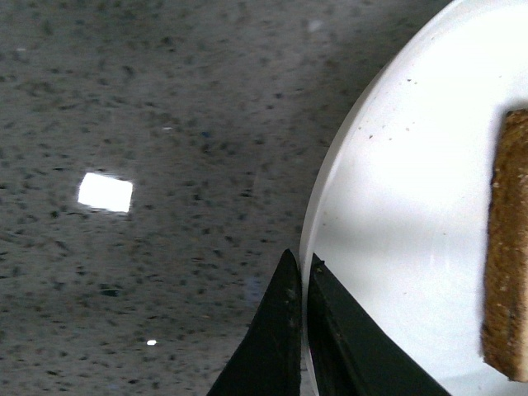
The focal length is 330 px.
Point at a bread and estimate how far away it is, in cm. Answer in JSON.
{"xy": [505, 327], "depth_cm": 12.4}
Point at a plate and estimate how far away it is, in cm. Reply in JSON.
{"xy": [397, 219], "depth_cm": 11.3}
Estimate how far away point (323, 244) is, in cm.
10.6
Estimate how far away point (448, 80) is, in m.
0.108
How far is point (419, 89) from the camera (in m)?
0.105
